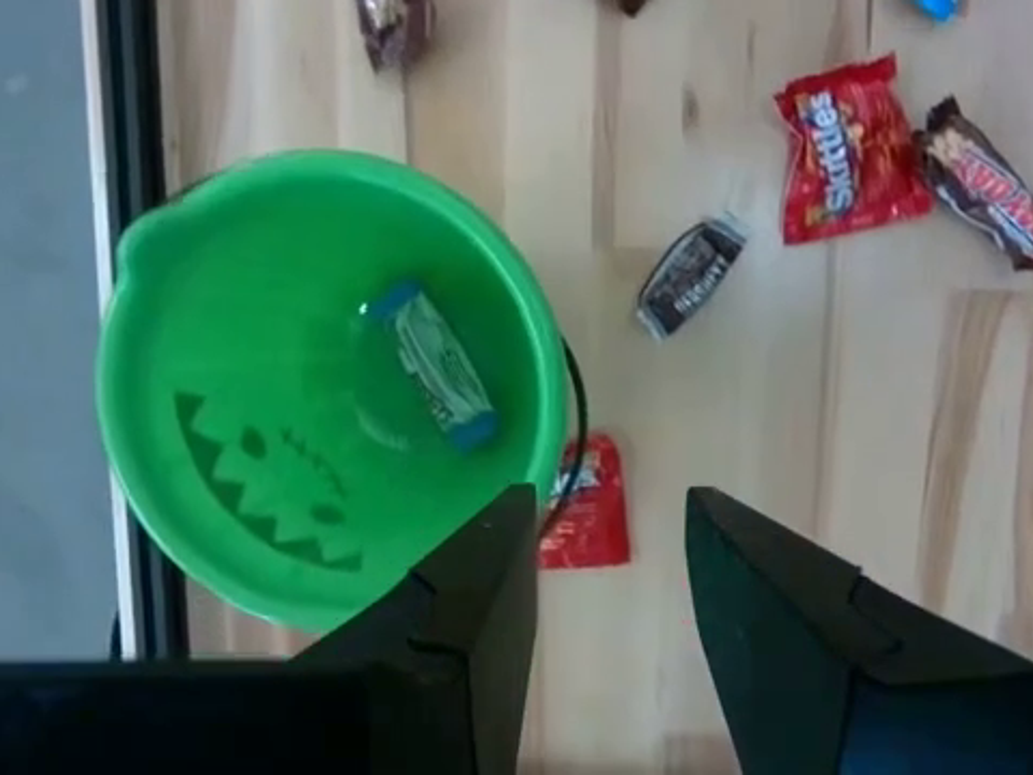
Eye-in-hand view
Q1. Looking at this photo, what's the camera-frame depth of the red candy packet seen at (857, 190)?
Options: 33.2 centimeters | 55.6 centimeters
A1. 33.2 centimeters

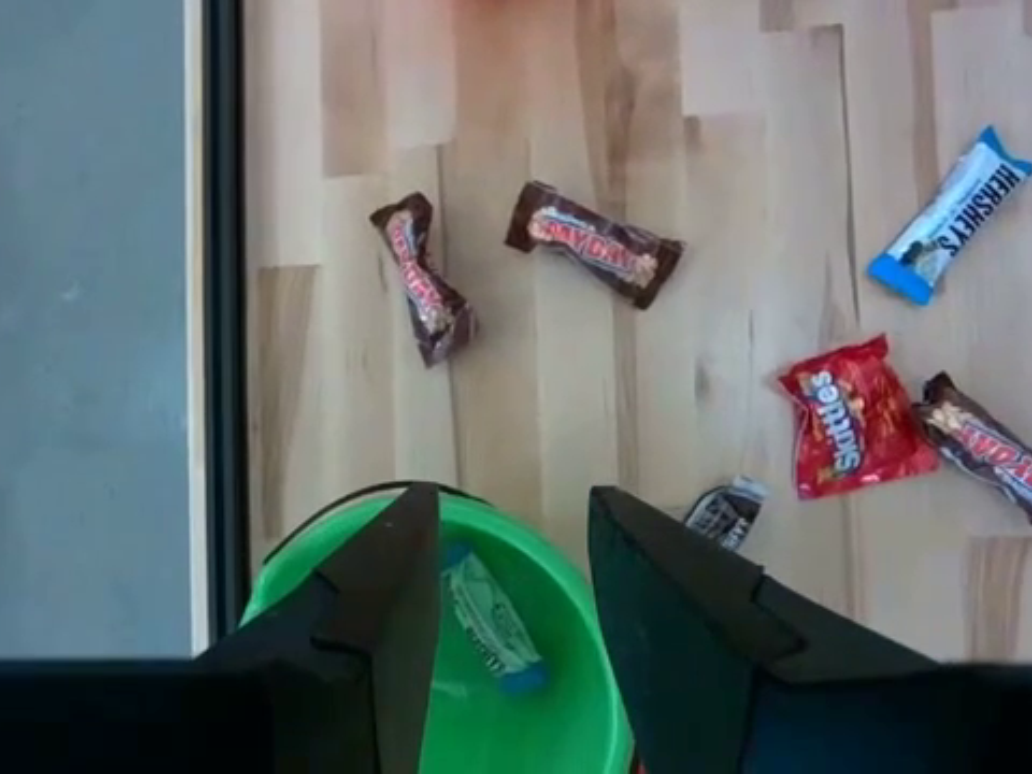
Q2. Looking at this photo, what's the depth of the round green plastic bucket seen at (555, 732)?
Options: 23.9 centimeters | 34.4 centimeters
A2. 34.4 centimeters

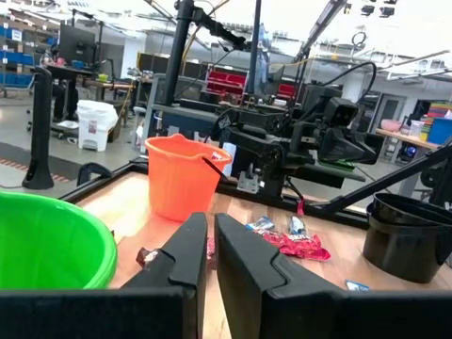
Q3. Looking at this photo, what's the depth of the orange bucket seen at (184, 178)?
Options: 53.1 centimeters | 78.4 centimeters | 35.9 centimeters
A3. 53.1 centimeters

